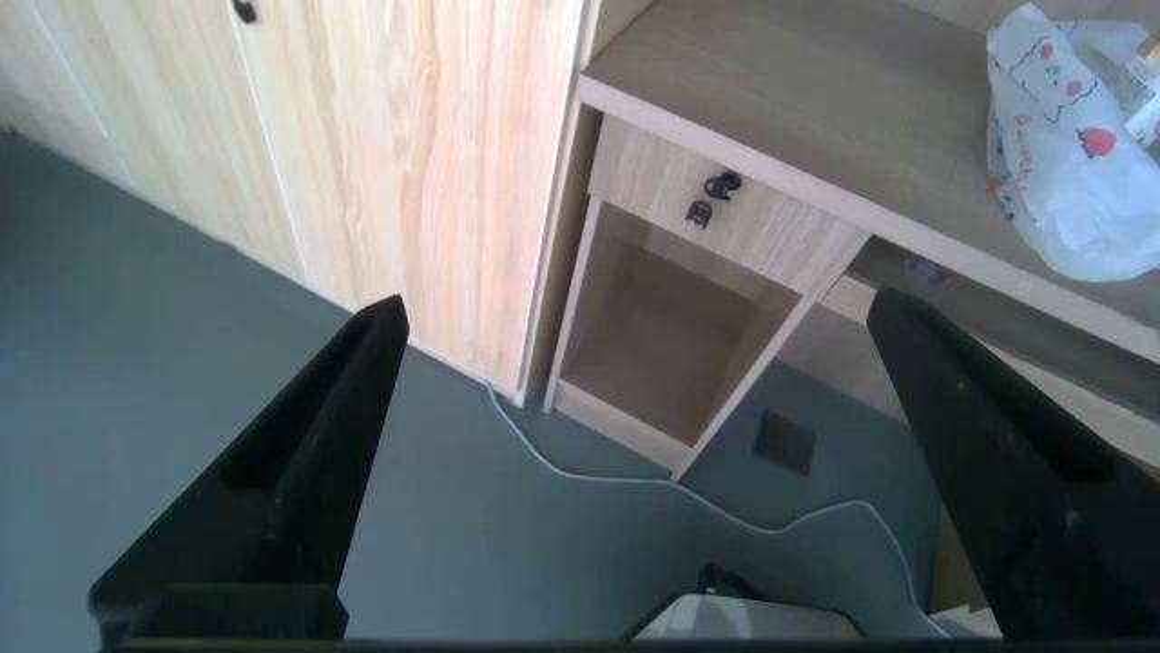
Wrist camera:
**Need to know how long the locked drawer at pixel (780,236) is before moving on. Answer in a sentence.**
The estimate for the length of the locked drawer at pixel (780,236) is 28.7 centimeters.

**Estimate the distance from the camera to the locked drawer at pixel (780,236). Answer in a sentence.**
Looking through the camera, the locked drawer at pixel (780,236) is about 62.0 centimeters away.

